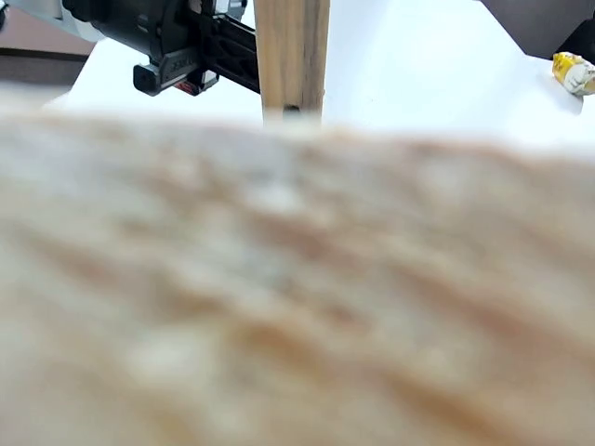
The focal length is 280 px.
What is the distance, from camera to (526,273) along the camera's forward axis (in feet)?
0.276

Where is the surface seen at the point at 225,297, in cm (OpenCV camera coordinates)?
(-1.4, 1.3, 6.4)

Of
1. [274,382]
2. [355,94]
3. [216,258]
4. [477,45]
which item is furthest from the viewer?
[477,45]

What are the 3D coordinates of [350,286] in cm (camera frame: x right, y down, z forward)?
(1.6, 1.2, 7.0)

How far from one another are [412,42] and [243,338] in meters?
0.573

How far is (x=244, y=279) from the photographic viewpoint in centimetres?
6.9

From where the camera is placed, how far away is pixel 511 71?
459mm

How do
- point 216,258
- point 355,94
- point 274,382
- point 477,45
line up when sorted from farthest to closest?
point 477,45
point 355,94
point 216,258
point 274,382

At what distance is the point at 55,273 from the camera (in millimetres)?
64

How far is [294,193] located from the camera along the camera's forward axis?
0.104m

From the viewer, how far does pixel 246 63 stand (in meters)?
0.160

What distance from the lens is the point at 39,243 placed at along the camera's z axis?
74mm

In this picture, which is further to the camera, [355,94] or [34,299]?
[355,94]

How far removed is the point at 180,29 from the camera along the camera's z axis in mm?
151

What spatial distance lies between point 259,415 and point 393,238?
0.207ft

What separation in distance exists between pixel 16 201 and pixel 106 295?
7.0 cm

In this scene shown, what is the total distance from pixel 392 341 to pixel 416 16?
647 millimetres

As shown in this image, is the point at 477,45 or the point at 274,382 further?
the point at 477,45

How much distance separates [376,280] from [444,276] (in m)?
0.021

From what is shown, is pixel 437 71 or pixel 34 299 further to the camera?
pixel 437 71

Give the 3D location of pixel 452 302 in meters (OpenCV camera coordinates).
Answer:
(0.041, 0.016, 0.071)

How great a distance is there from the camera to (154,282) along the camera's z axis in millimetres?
65

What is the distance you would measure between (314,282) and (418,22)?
0.620 meters
